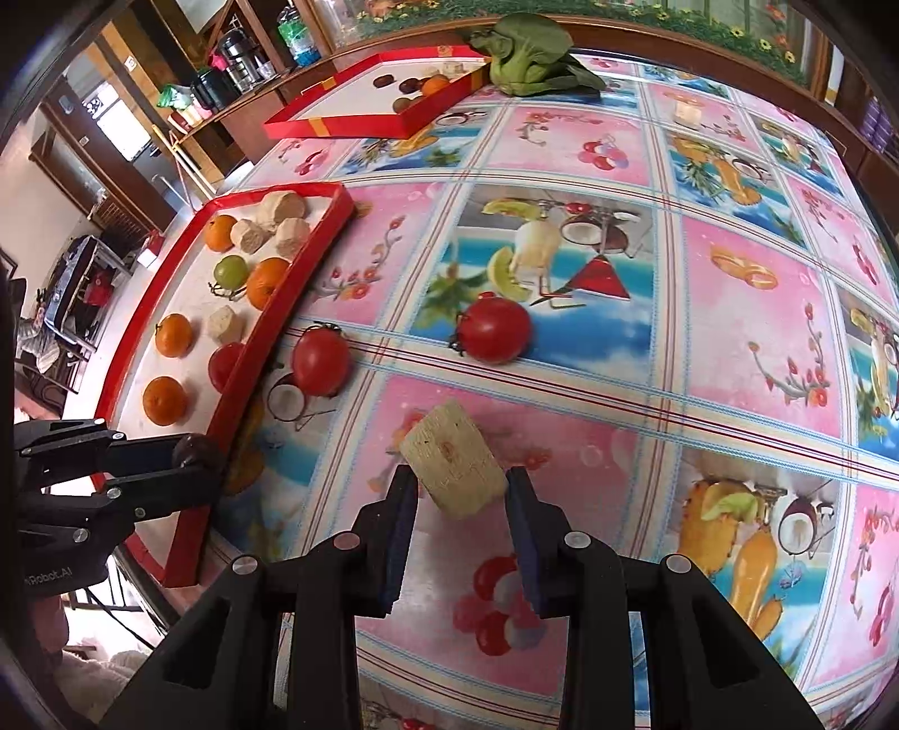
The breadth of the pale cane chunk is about 25 millimeters.
